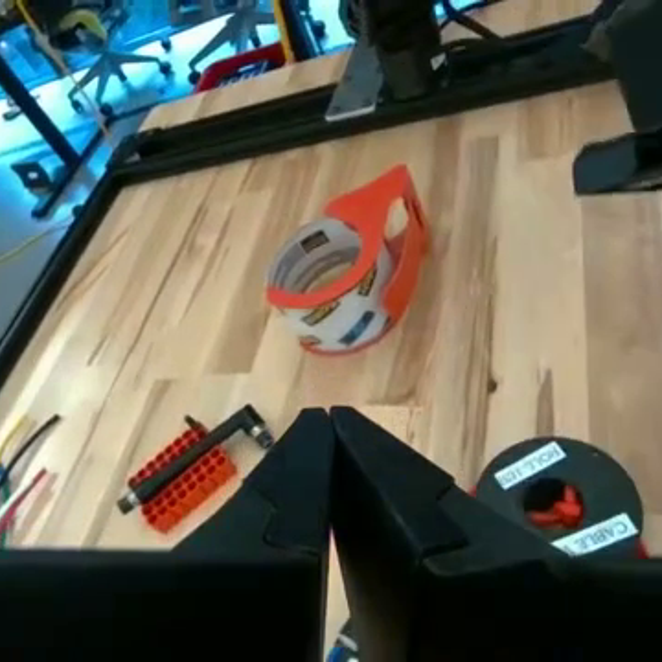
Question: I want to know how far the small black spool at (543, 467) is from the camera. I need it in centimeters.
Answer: 27.1 cm

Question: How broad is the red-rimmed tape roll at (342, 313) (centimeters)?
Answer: 8.9 cm

